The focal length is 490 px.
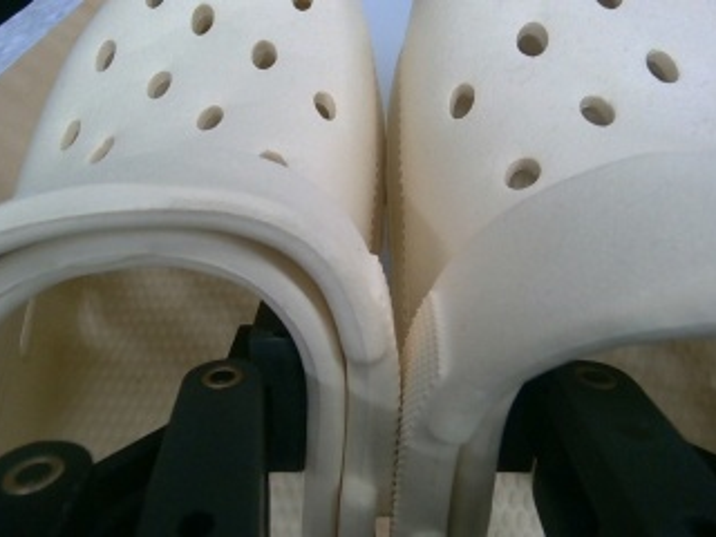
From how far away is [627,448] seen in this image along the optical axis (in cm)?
6.0

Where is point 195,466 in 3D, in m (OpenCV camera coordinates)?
(-0.019, 0.023, 0.055)

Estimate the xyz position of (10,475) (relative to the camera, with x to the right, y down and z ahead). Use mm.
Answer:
(-41, 24, 54)

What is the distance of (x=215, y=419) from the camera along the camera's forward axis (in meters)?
0.063

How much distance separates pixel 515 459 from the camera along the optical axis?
8.0cm

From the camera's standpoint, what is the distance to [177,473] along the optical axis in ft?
0.178

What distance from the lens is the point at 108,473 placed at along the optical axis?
60 mm

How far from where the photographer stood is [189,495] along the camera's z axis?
51 mm

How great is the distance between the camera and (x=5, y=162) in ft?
1.321

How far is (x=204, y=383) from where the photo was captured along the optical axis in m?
0.071

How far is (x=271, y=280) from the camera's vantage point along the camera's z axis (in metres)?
0.072
